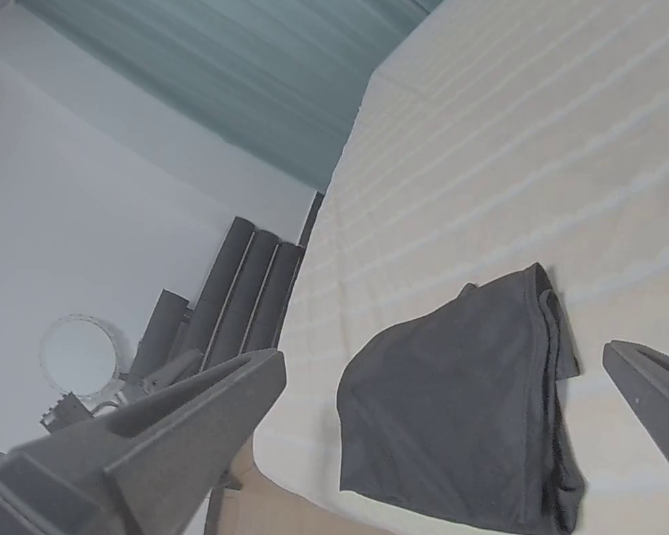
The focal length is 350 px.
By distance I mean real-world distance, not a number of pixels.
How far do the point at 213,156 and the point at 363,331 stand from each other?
7.177 feet

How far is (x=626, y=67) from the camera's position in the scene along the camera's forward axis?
0.249 meters

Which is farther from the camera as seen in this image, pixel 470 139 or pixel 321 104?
pixel 321 104

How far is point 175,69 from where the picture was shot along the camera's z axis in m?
1.963

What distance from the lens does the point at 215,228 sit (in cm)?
257.1

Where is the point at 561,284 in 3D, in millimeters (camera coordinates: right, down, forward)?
(197, 23, 272)

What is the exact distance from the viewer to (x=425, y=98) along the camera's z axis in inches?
28.33

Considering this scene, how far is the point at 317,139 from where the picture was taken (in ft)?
7.245

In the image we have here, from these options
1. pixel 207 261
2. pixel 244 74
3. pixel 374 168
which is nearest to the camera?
pixel 374 168

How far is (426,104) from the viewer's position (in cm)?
70.0

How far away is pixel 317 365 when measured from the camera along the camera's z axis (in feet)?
2.136

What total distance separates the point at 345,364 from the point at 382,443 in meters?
0.178

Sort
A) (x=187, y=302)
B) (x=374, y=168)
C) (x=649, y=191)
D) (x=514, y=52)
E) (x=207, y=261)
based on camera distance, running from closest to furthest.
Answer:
1. (x=649, y=191)
2. (x=514, y=52)
3. (x=374, y=168)
4. (x=187, y=302)
5. (x=207, y=261)

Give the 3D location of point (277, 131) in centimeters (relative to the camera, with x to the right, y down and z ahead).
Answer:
(-39.9, -86.4, 222.4)

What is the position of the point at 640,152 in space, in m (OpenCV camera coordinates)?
(0.269, -0.091, 0.222)

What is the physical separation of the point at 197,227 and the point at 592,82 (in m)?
2.585

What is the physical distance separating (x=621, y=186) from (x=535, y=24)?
399mm

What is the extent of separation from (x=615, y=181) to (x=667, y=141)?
61 millimetres

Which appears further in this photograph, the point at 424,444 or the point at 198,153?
the point at 198,153

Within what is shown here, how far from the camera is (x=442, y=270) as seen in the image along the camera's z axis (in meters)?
0.440

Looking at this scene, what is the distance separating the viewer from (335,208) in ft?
3.092

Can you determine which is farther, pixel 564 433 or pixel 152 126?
pixel 152 126

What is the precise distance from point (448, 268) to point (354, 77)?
5.321 ft
